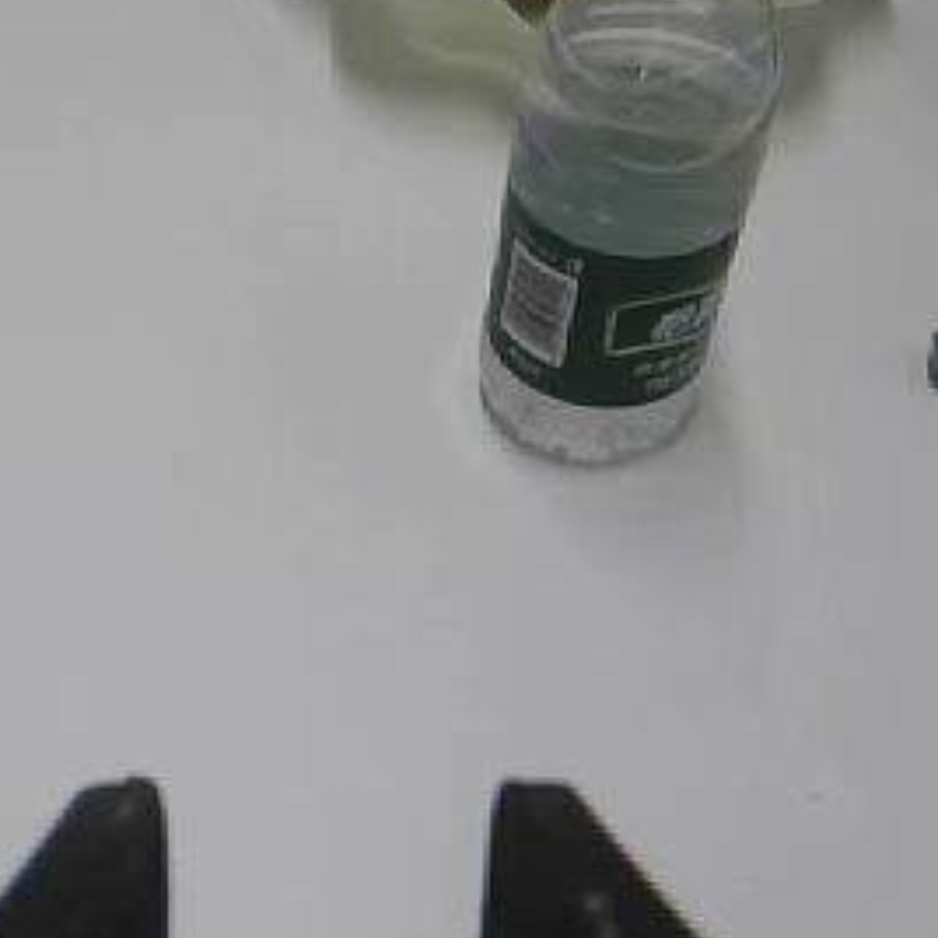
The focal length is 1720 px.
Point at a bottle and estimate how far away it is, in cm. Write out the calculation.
Pixel: (652, 85)
Edges: (527, 92), (762, 150)
Span in pixels = √((762 − 527)² + (150 − 92)²) = 242 px
Actual span ≈ 5.5 cm
Distance = focal length × actual span ÷ span in pixels = 1720 × 5.5 ÷ 242 = 39.1 cm
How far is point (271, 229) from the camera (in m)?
0.517
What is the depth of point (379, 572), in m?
0.433
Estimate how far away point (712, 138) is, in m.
0.382
